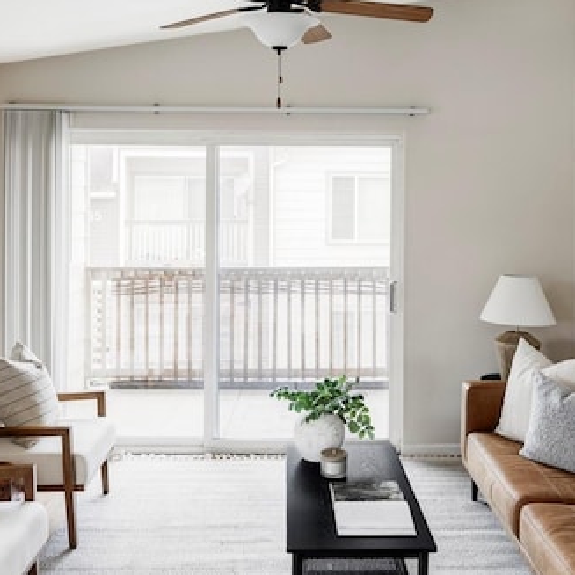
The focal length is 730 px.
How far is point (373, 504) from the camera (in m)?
2.775
